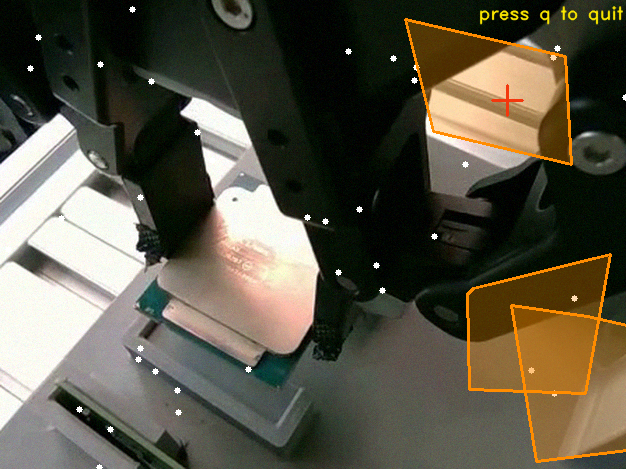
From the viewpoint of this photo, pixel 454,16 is 2.4 inches away.
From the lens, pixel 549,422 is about 6.5 inches away.
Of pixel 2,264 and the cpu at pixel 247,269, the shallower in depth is the cpu at pixel 247,269.
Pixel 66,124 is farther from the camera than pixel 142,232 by 3.6 inches.
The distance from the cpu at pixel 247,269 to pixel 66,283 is 3.4 inches.
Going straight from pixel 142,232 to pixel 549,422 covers 5.1 inches.
